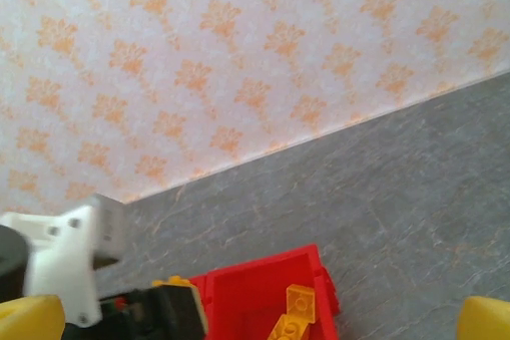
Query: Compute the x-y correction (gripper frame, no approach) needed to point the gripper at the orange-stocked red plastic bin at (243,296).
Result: Left: 18 millimetres, down: 234 millimetres.
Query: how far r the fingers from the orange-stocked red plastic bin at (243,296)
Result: 342 millimetres.
